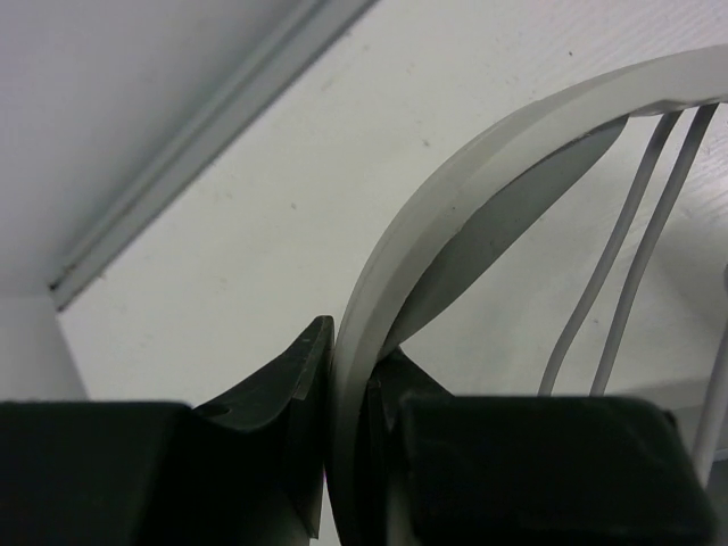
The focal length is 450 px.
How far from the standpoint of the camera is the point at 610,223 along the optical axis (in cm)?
23.1

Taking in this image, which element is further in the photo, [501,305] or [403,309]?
[501,305]

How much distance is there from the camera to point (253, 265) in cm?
33.6

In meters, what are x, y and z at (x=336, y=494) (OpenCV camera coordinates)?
(-0.007, 0.050, 0.102)

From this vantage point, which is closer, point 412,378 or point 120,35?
point 412,378

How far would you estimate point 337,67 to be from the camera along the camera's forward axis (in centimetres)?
29.7

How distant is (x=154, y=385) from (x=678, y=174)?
0.41 m

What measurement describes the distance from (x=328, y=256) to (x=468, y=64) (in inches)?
5.83

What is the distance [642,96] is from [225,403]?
9.3cm

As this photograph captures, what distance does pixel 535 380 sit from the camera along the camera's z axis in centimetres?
25.2

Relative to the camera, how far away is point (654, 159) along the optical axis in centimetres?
22.1

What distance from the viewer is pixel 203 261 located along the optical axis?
0.36m

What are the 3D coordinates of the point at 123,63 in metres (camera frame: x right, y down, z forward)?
(-0.180, -0.159, 0.324)

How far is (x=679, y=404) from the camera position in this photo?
0.728 ft

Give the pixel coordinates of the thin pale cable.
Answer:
[650, 246]

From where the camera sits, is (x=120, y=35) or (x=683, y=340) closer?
(x=683, y=340)

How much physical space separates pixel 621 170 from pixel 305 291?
0.21 m

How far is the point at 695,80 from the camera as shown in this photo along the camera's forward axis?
78 millimetres
